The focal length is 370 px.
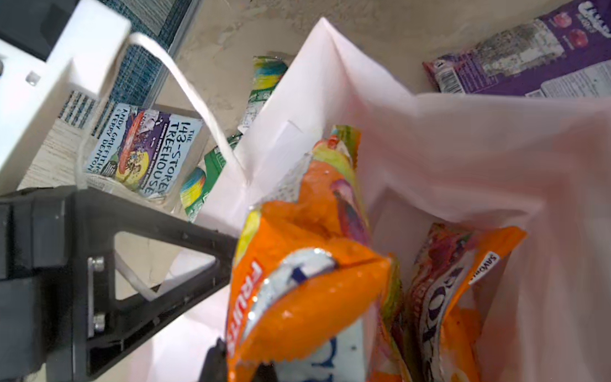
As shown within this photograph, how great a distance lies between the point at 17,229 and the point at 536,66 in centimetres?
41.7

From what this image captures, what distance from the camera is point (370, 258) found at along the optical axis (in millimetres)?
83

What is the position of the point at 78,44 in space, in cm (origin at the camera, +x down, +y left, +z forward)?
(-5.3, 8.8, 12.7)

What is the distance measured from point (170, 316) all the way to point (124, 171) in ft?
1.394

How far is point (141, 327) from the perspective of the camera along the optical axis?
5.80 inches

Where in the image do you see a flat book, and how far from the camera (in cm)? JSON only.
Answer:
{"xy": [147, 148], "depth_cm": 51.7}

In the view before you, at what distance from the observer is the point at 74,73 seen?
5.13 inches

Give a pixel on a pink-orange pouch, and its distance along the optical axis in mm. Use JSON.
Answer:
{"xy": [451, 309], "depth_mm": 254}

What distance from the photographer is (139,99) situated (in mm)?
642

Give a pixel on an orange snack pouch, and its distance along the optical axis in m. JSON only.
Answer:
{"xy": [307, 292], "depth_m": 0.078}

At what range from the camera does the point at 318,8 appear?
1.681 feet

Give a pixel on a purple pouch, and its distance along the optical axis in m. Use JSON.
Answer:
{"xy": [554, 57], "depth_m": 0.372}

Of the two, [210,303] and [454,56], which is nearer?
[210,303]

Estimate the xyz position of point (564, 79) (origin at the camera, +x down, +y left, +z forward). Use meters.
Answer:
(-0.092, -0.217, 0.364)

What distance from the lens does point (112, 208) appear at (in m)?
0.131

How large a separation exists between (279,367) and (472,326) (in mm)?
215

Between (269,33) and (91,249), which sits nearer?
(91,249)

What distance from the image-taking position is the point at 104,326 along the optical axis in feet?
0.441

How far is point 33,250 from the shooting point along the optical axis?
0.099 m

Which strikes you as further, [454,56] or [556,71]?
[454,56]

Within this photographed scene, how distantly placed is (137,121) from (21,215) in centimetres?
49.4
